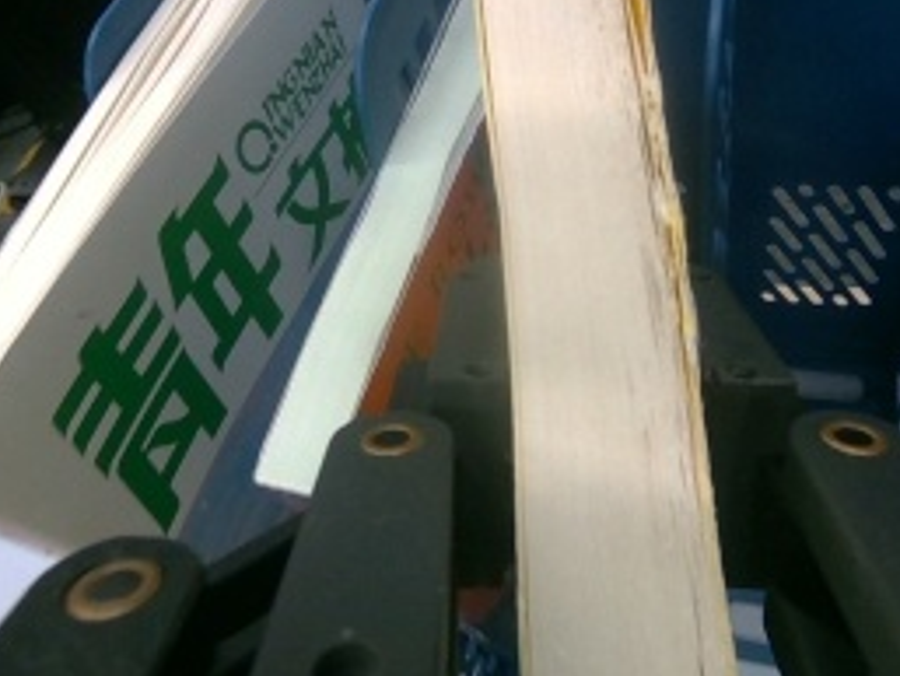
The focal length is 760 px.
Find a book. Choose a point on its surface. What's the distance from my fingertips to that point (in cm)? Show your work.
Where the fingertips would meet: pixel (566, 322), depth ≈ 11.2 cm
Book: pixel (50, 443), depth ≈ 17.0 cm
Forward = object depth - fingertip depth = 17.0 - 11.2 = 5.8 cm
Right of the fingertips ≈ -11.1 cm
Down from the fingertips ≈ 3.2 cm
Distance = sqrt(forward^2 + right^2 + down^2) = sqrt(5.8^2 + (-11.1)^2 + 3.2^2) = 12.9 cm
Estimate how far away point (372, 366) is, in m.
0.161
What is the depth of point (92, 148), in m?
0.193
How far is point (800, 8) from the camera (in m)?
0.231
